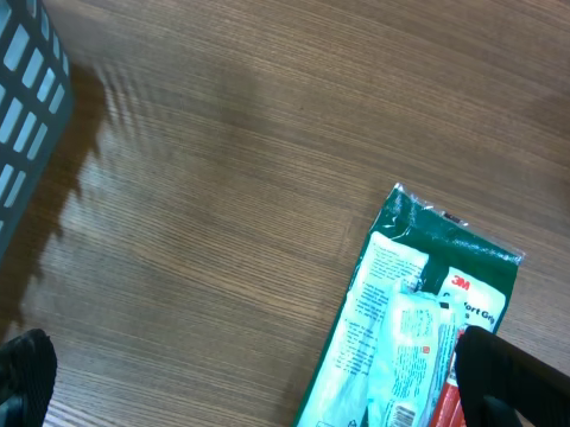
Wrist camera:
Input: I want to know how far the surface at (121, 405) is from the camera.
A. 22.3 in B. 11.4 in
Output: B. 11.4 in
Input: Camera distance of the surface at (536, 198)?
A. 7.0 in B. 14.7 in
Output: B. 14.7 in
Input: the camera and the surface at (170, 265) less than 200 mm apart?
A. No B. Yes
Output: A. No
